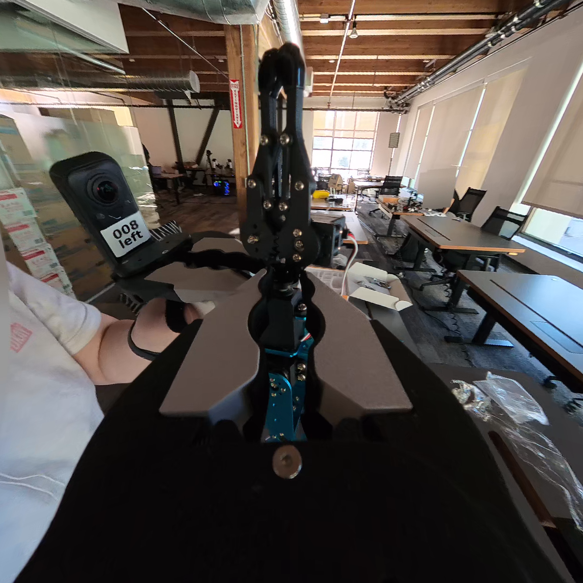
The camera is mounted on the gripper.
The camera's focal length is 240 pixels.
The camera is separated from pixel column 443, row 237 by 244 cm.
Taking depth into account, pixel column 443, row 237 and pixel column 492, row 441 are 246 cm apart.
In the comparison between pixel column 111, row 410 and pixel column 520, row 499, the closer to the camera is pixel column 111, row 410.
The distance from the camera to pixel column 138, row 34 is 413 cm.
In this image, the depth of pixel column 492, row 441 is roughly 42 cm.
